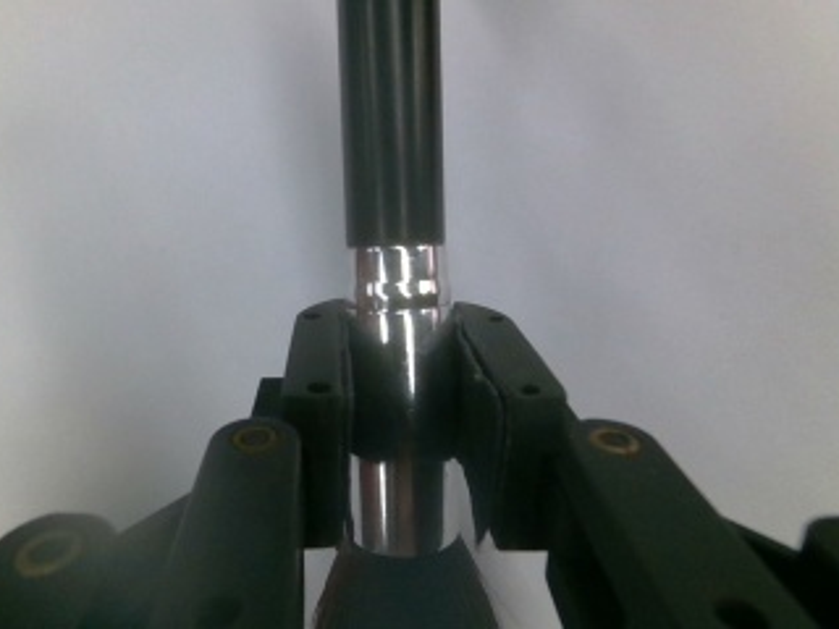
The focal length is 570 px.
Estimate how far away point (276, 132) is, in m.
0.161
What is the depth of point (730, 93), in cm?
15.5
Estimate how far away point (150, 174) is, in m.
0.161
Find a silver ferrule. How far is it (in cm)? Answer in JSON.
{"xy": [405, 514], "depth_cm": 8.8}
